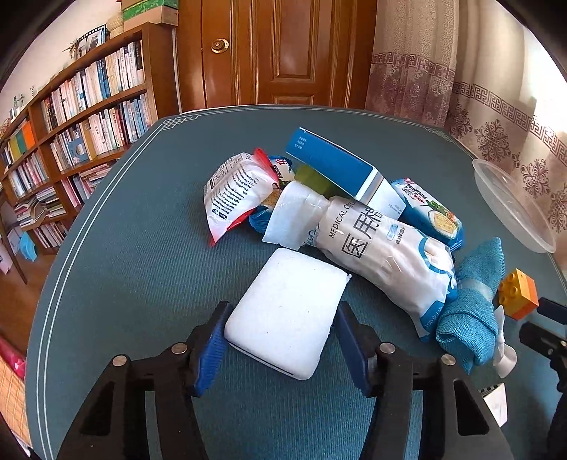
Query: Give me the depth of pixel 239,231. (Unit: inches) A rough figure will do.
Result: 7
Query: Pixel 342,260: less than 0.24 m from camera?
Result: yes
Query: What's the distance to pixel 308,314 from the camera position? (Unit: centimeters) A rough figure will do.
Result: 10
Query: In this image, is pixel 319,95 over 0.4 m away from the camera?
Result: yes
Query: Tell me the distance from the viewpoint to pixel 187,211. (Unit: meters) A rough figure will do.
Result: 0.18
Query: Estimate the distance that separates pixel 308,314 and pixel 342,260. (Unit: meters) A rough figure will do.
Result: 0.04
